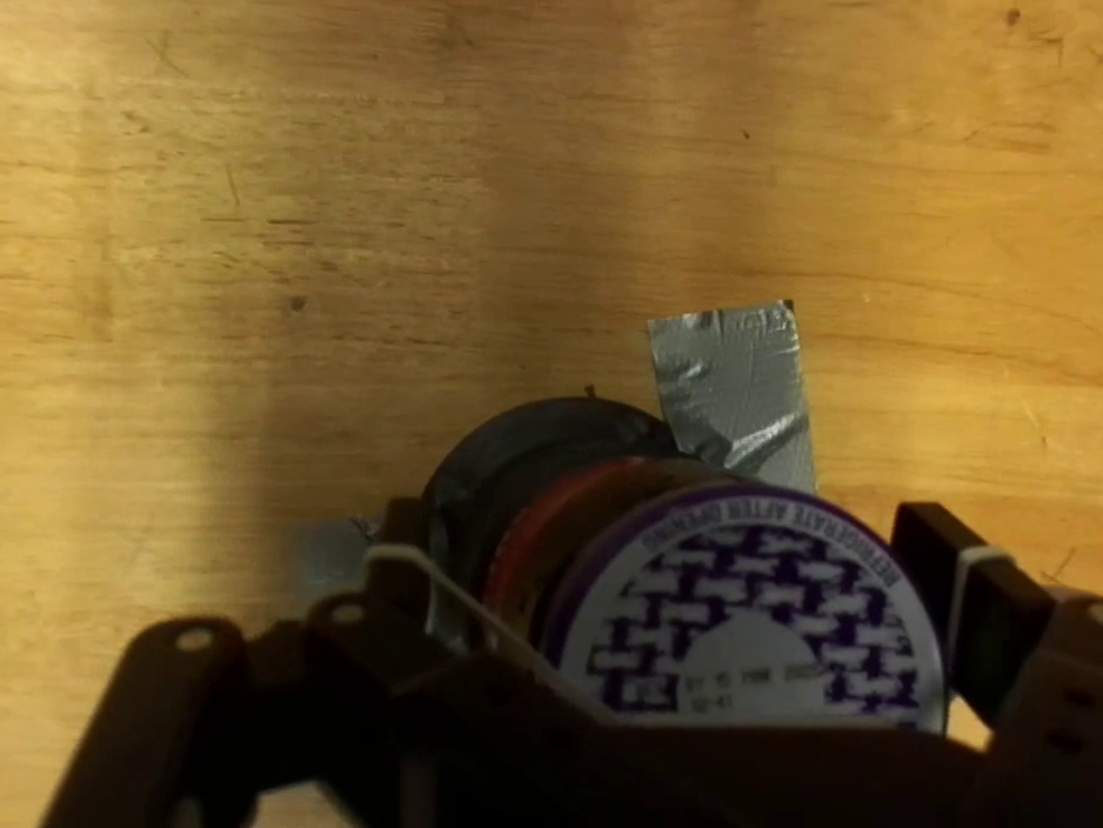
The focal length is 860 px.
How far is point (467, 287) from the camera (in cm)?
26.2
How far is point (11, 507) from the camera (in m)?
0.245
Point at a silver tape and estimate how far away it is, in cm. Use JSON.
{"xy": [726, 361], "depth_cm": 27.3}
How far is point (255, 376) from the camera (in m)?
0.254
